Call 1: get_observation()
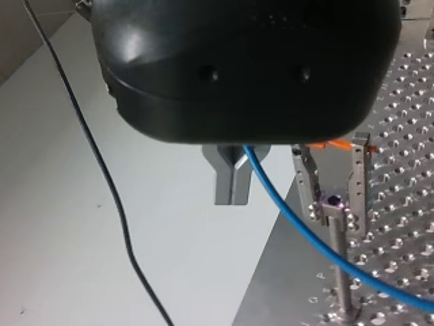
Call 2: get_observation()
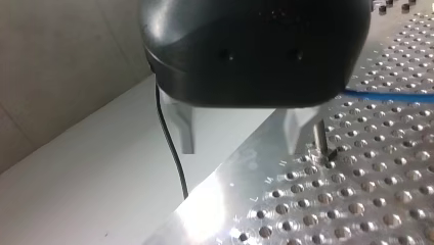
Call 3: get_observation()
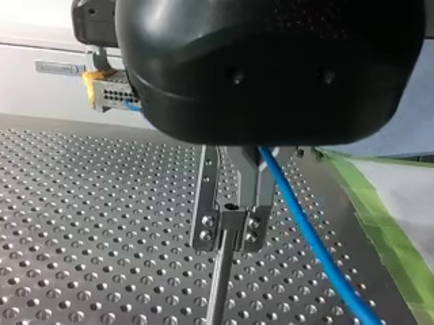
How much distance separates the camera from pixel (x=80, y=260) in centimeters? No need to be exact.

32 cm.

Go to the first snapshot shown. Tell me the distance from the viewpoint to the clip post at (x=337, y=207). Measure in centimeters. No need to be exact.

20 cm.

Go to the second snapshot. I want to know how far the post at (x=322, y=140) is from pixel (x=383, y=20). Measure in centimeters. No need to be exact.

29 cm.

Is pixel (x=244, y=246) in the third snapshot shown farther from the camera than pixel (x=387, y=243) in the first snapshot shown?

No.

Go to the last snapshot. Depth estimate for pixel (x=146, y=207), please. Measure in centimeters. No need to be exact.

41 cm.

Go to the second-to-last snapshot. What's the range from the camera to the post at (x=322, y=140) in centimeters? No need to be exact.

23 cm.

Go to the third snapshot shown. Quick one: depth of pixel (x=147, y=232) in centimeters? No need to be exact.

36 cm.

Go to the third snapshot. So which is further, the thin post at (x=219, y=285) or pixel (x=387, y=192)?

Pixel (x=387, y=192).

